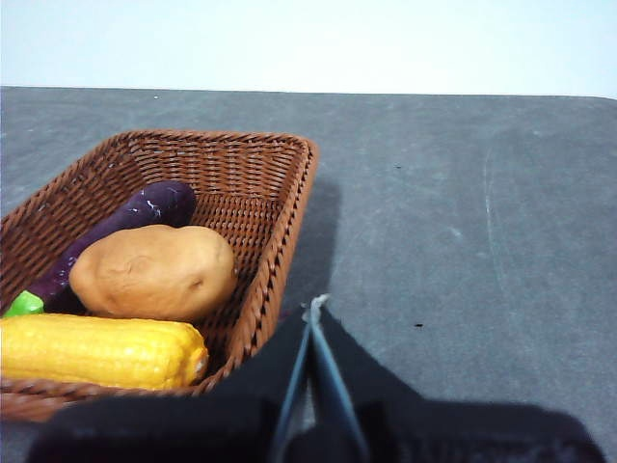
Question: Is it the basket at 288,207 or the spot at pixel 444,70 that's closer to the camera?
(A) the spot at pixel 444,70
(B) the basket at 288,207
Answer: B

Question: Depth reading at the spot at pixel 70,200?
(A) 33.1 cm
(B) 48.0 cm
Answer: A

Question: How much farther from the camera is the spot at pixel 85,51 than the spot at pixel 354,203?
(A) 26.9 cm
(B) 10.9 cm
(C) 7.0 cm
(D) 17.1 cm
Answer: A

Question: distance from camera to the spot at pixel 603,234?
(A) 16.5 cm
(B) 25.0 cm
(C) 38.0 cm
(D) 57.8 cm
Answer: C

